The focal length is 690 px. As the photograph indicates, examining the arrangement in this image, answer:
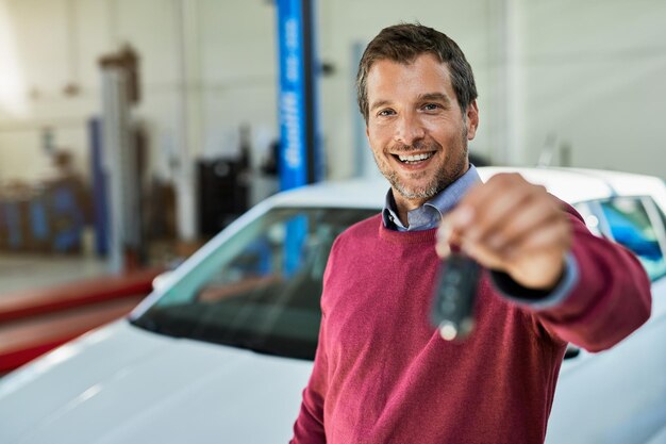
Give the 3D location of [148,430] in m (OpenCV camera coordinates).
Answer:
(-0.49, 0.56, 1.85)

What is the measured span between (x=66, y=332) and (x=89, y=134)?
6.35m

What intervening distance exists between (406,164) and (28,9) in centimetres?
1052

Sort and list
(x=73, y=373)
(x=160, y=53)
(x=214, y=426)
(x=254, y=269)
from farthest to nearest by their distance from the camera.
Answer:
(x=160, y=53) → (x=254, y=269) → (x=73, y=373) → (x=214, y=426)

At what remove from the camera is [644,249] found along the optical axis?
2.73 m

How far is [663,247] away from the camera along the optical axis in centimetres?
282

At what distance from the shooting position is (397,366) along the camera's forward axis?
1163 mm

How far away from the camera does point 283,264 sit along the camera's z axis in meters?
2.90

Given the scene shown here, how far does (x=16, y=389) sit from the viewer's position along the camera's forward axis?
2.26 meters

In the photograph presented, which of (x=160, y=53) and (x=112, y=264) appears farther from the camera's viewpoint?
(x=160, y=53)

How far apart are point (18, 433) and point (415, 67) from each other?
1550 millimetres

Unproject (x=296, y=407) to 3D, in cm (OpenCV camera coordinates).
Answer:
(-10, 52, 194)

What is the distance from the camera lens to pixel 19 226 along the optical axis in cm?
959

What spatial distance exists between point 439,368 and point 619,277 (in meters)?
0.36

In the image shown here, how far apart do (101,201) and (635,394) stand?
831 cm

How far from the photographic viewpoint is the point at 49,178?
385 inches

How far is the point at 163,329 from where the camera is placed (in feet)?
8.21

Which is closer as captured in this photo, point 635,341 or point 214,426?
point 214,426

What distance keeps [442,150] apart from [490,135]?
9411mm

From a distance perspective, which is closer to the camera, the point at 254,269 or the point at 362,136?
the point at 254,269

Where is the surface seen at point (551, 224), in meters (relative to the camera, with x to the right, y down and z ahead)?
(0.23, 0.00, 0.72)

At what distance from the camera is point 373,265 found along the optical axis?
125cm

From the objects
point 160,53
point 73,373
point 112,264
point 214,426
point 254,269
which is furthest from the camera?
point 160,53
